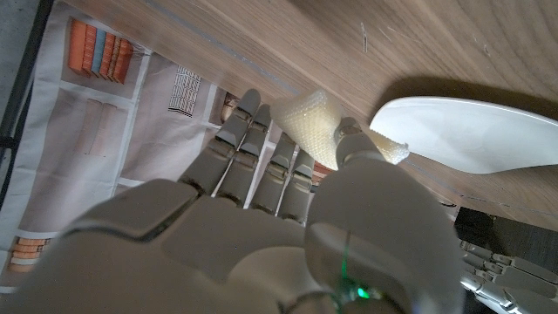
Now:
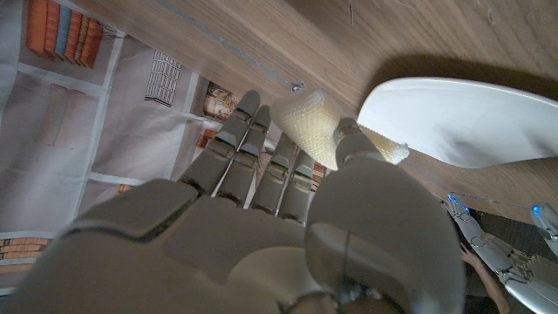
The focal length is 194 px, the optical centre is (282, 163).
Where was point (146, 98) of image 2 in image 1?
[169, 109]
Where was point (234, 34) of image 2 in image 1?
[257, 55]
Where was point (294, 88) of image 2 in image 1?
hidden
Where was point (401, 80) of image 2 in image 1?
[410, 98]
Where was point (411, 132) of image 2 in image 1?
[420, 141]
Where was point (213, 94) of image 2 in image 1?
[229, 104]
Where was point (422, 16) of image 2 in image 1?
[428, 48]
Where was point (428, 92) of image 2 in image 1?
[435, 108]
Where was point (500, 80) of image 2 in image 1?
[500, 99]
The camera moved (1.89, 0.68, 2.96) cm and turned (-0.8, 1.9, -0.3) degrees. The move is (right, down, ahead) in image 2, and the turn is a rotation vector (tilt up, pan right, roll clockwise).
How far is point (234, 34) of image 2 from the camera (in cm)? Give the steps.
Same point in image 1: (257, 55)
Lens distortion: small, but non-square pixels can throw off triangulation
Estimated depth ≈ 28.2 cm
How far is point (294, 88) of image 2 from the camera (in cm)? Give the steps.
Same point in image 1: hidden, so can't triangulate
Estimated depth ≈ 35.6 cm
